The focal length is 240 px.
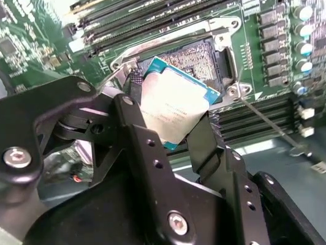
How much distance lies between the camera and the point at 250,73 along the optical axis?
0.199 m

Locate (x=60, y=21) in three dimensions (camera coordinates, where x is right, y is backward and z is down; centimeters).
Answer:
(-7.5, -17.3, -7.4)

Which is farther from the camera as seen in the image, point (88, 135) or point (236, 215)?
point (88, 135)

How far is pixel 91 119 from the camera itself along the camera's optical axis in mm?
100

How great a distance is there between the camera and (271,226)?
100mm

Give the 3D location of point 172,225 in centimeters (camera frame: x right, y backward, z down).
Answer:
(0.2, -6.0, 2.5)

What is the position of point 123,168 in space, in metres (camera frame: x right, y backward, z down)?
(-0.014, -0.086, 0.016)

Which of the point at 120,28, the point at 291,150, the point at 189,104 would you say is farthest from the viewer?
the point at 291,150

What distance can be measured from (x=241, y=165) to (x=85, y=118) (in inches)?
2.93

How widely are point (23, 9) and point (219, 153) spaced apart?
167mm

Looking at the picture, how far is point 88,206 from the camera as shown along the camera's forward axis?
0.061 metres

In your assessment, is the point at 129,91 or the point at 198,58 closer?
the point at 129,91

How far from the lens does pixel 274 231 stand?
9.8cm

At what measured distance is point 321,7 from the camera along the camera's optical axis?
171 millimetres

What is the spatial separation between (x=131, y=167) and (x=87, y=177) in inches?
8.27

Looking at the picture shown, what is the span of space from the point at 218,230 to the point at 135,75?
0.089 metres

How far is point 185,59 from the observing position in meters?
0.188

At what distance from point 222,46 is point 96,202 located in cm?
15.6

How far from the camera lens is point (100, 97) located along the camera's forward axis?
11.0 cm

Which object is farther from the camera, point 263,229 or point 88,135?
point 88,135

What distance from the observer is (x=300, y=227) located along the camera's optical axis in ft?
0.298

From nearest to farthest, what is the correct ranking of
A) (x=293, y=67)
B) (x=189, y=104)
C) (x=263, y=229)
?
1. (x=263, y=229)
2. (x=189, y=104)
3. (x=293, y=67)

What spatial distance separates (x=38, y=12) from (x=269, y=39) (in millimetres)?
168
